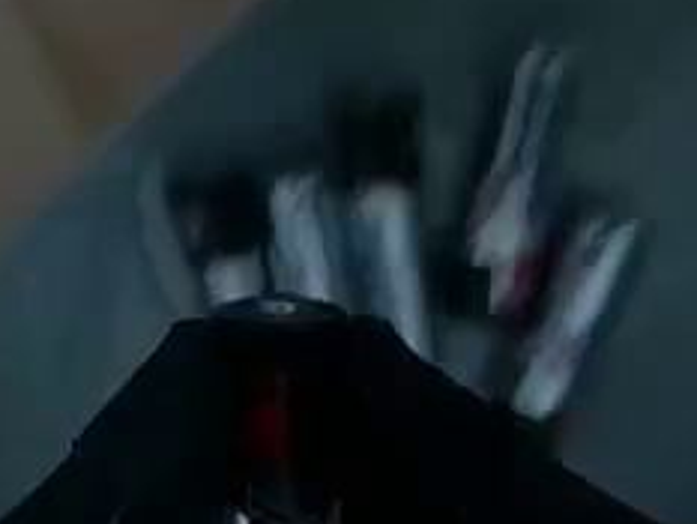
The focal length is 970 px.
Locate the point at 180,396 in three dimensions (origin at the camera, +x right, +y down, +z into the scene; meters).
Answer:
(-0.014, 0.011, 0.081)

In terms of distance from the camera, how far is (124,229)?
17.8 cm

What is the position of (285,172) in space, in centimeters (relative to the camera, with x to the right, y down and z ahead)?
(-1.2, -1.6, 17.5)

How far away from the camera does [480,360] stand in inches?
7.34

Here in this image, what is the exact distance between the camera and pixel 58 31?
6.50 inches

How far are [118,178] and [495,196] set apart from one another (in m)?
0.068

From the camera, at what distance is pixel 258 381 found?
0.302 ft

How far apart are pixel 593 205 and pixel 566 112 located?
0.017 m

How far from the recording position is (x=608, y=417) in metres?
0.194

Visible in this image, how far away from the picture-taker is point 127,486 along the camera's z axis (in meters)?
0.066

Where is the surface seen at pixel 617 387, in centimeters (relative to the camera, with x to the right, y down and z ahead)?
(4.8, 2.3, 19.2)

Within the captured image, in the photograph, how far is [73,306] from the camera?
18.4 centimetres

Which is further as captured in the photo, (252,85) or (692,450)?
(692,450)

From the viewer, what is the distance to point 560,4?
0.546ft

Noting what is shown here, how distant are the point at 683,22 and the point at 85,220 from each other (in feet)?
0.357

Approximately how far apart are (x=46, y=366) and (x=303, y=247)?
0.191ft

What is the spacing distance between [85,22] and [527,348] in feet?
0.326

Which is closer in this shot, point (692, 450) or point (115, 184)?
point (115, 184)

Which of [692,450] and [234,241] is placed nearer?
[234,241]

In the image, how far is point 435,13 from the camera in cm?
16.6

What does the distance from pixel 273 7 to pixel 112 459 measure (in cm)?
11.2
